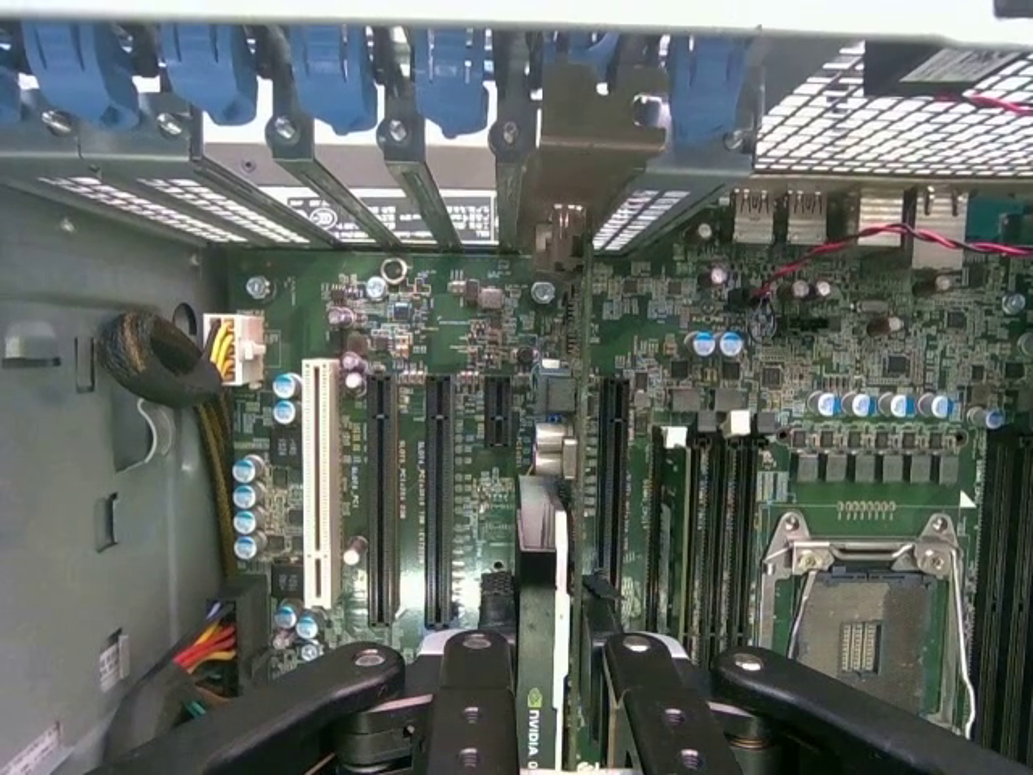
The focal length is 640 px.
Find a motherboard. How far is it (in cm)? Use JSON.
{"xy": [762, 448], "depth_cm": 22.8}
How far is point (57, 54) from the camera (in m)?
0.098
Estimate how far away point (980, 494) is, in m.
0.233
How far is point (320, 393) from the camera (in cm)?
21.5
